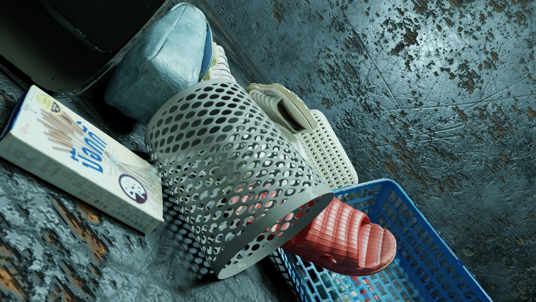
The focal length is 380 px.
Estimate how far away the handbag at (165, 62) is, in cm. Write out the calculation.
Edge pixels: (203, 13), (114, 107)
Physical size across the line of sight ≈ 17.4 cm
Size in pixels = √((203 − 114)² + (107 − 13)²) = 129 px
Depth = focal length × physical size ÷ size in pixels = 380 × 17.4 ÷ 129 = 51.3 cm
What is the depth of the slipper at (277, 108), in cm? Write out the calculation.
Edge pixels: (254, 83), (304, 132)
Physical size across the line of sight ≈ 13.7 cm
Size in pixels = √((304 − 254)² + (132 − 83)²) = 70 px
Depth = focal length × physical size ÷ size in pixels = 380 × 13.7 ÷ 70 = 74.4 cm
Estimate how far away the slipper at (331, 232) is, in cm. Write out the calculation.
Edge pixels: (281, 246), (396, 243)
Physical size across the line of sight ≈ 16.1 cm
Size in pixels = √((396 − 281)² + (246 − 243)²) = 115 px
Depth = focal length × physical size ÷ size in pixels = 380 × 16.1 ÷ 115 = 53.2 cm
